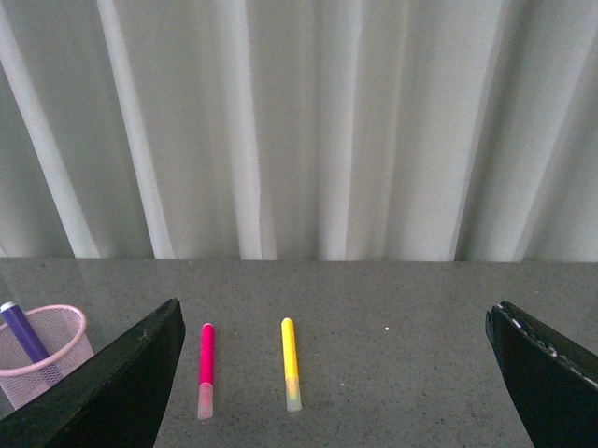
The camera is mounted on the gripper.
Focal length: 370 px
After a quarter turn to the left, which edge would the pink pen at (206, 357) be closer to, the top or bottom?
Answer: Bottom.
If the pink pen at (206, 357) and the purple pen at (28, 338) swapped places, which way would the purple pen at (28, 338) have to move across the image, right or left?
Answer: Right.
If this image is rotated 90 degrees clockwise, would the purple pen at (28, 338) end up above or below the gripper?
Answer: Above.
